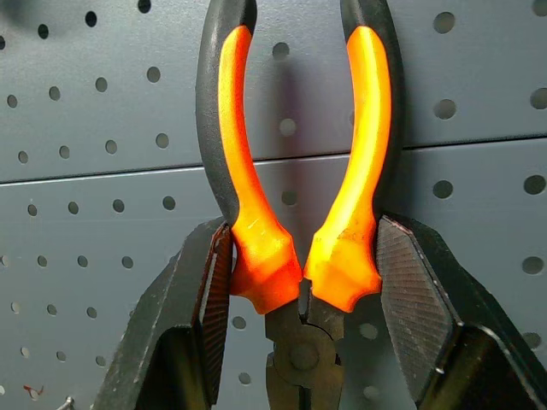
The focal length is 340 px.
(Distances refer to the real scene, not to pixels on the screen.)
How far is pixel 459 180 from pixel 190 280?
0.302 feet

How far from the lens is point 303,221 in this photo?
127 mm

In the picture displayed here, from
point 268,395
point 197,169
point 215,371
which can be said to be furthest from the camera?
point 197,169

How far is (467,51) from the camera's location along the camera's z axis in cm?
10.1

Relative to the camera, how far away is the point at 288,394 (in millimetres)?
91

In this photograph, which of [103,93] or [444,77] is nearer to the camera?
[444,77]

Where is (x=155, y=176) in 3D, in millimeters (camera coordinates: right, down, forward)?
(-47, -12, 142)

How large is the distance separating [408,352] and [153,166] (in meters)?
0.115

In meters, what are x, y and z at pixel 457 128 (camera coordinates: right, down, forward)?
(0.061, -0.025, 0.106)

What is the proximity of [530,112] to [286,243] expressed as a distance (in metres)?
0.087

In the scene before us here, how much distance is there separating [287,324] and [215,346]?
0.079ft

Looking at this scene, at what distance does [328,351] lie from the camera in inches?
3.48

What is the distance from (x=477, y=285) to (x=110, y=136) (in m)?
0.143

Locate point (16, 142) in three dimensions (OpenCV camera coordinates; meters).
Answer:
(-0.121, -0.031, 0.160)

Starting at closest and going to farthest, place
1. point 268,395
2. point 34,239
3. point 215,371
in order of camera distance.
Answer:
point 215,371
point 268,395
point 34,239

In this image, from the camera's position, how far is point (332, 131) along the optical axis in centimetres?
11.8

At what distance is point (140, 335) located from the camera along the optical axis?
0.195 feet

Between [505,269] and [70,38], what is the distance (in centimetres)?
19.2

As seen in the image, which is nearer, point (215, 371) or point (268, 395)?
point (215, 371)

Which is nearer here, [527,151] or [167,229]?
[527,151]

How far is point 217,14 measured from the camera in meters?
0.084

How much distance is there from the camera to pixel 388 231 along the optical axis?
0.084 meters

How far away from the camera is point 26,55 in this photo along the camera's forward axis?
149mm
